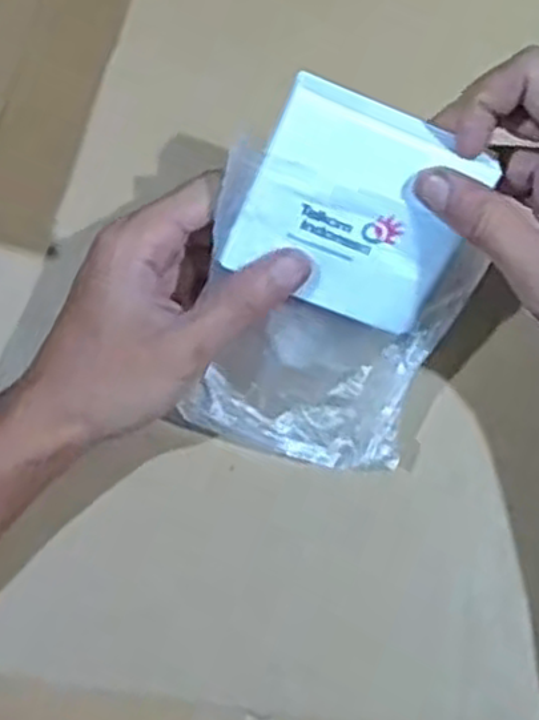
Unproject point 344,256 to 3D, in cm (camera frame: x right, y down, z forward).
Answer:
(3.0, -4.2, 36.1)

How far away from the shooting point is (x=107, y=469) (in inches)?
16.37

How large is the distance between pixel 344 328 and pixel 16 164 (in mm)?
192

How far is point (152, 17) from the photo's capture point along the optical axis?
44.5 cm

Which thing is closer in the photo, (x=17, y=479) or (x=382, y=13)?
(x=17, y=479)

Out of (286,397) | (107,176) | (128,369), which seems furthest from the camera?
(107,176)

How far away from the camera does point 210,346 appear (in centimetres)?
36.0

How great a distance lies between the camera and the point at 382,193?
0.341m

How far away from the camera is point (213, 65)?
1.457ft

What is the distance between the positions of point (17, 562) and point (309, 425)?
5.60 inches

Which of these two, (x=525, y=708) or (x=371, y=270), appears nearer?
(x=371, y=270)

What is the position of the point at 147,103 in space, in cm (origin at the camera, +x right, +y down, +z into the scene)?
(-6.2, -13.0, 44.3)

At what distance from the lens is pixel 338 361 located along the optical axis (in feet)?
1.295

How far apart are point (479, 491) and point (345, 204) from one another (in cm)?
16.1

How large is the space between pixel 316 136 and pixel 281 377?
11.3 centimetres

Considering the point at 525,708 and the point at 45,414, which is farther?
the point at 525,708

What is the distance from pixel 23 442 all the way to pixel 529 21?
340mm

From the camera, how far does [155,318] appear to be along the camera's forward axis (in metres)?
0.364

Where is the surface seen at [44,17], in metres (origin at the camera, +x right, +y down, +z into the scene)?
(-0.117, -0.177, 0.449)

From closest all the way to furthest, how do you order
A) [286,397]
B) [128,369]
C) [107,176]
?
[128,369] → [286,397] → [107,176]

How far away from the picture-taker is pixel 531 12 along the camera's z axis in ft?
1.541

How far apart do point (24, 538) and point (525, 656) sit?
228mm

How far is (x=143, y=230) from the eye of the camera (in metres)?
0.363
